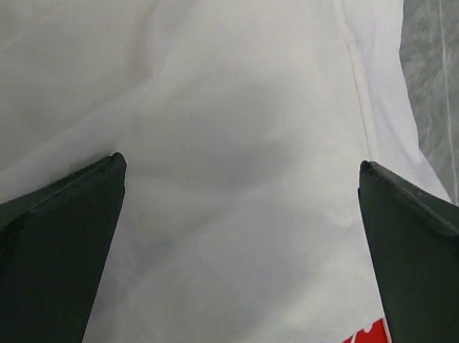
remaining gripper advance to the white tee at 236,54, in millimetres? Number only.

61

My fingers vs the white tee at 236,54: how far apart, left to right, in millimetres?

left by 4

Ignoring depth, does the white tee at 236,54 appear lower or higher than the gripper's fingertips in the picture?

higher

